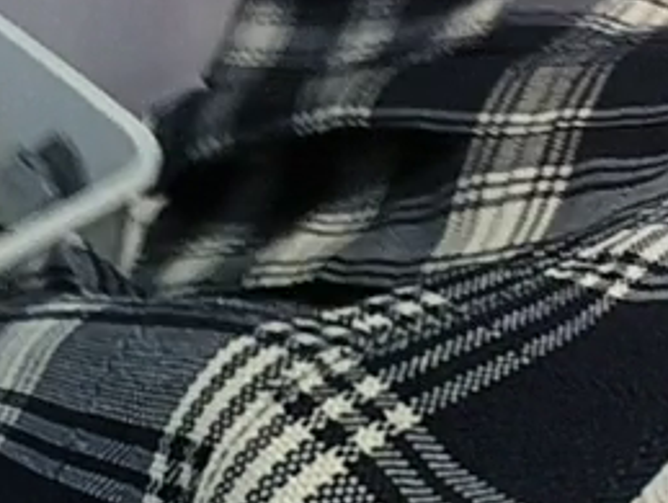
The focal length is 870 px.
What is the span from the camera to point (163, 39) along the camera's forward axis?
2.460 feet

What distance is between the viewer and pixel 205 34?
2.572ft

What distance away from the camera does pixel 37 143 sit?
53.1cm

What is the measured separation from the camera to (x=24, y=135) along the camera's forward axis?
0.54 metres

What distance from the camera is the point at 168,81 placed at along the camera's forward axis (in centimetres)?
78.6

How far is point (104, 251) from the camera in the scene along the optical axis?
1.477ft

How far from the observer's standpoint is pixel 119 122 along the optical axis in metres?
0.46

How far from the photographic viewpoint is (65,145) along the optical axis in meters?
0.50

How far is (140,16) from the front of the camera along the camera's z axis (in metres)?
0.71
